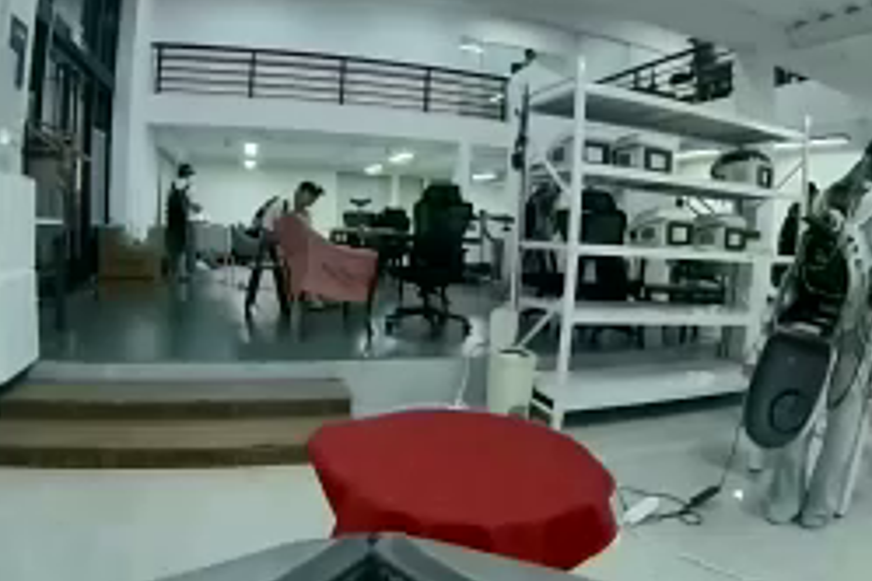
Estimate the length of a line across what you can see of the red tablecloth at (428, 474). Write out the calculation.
Real span ≈ 50.5 cm
Endpoints: (310, 455), (618, 506)
Span in the image = √((618 - 310)² + (506 - 455)²) = 312 px
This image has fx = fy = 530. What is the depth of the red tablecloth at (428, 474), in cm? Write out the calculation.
Depth = focal length × real span / span in the image = 530 × 50.5 / 312 = 85.8 cm
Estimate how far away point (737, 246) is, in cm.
301.8
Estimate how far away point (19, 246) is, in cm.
230.8
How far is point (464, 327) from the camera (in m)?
3.96
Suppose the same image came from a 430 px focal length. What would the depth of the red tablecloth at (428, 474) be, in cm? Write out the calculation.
Depth = focal length × real span / span in the image = 430 × 50.5 / 312 = 69.6 cm
